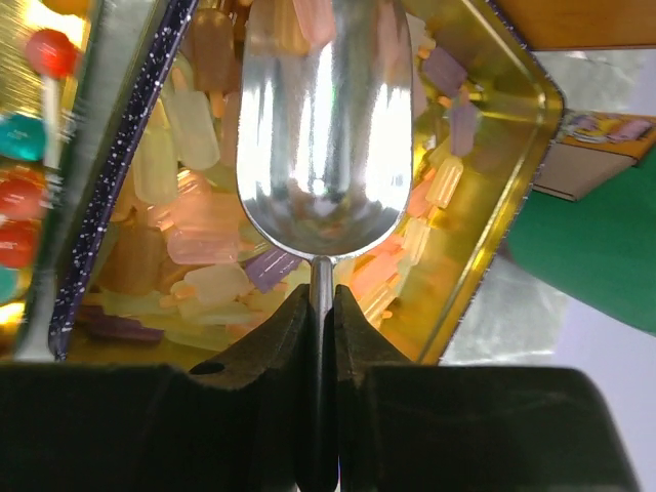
[request] 30cm — is the point at (338, 84) closer than that to the camera? (yes/no)
[reply] yes
[request] The point at (411, 236) or the metal scoop at pixel (323, 133): which one is farther away from the camera?
[reply] The more distant is the point at (411, 236).
[request] Which one is closer to the lens, the point at (177, 214) or the point at (616, 352), in this image?
[reply] It looks like the point at (177, 214) is nearer.
[request] camera to the point at (166, 16) distance pls
[reply] It's about 10.6cm away.
[request] distance camera the point at (511, 206)
[reply] Close to 20.4cm.
[request] how far the point at (177, 214) from the point at (511, 206)
[reply] Approximately 15.9cm.
[request] does the camera sit more than 20cm from the point at (264, 168)
(yes/no)
[reply] no
